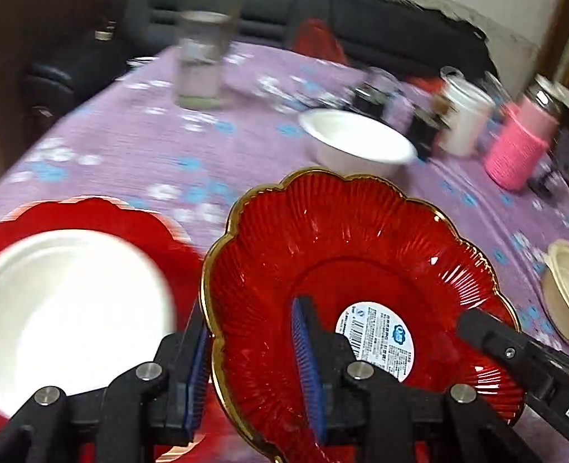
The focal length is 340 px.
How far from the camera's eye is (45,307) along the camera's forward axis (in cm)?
18.8

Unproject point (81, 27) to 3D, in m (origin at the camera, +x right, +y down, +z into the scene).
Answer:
(-0.916, -0.932, 1.156)

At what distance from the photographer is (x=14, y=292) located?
0.172 metres

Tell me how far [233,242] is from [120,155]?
265 mm

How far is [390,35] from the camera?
1.291 m

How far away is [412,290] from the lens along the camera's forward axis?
0.184 m

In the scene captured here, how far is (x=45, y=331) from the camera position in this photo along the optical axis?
7.04 inches

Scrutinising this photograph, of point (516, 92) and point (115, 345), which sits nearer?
point (115, 345)

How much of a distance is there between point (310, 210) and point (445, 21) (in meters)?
1.676

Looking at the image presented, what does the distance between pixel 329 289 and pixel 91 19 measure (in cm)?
172.8

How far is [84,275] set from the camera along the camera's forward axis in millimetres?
199

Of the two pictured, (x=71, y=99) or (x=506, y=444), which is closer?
(x=506, y=444)

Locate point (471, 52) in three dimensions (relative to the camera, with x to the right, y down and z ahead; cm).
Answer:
(90.3, -82.1, 127.9)

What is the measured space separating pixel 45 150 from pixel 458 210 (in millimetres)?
493

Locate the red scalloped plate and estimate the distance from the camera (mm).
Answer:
(361, 286), 174 mm

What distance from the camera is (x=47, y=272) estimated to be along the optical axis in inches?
7.49

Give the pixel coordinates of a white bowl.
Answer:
[359,144]

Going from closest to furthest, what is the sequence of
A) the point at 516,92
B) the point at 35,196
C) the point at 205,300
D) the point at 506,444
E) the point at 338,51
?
the point at 506,444 < the point at 205,300 < the point at 35,196 < the point at 338,51 < the point at 516,92

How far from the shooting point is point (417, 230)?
19.2 cm
